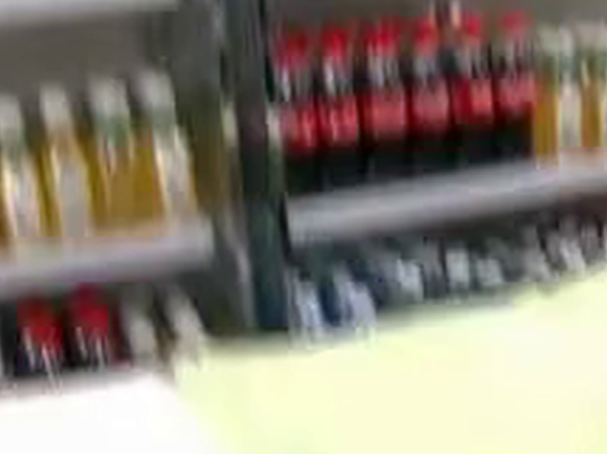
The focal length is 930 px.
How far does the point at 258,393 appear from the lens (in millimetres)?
431

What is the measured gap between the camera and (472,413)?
1.366 feet

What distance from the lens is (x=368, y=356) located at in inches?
18.26

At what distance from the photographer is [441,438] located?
397 mm

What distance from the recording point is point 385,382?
44.0 centimetres

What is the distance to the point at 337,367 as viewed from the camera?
1.491 feet

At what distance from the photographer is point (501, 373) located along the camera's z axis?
0.449m

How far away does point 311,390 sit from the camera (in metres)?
0.434
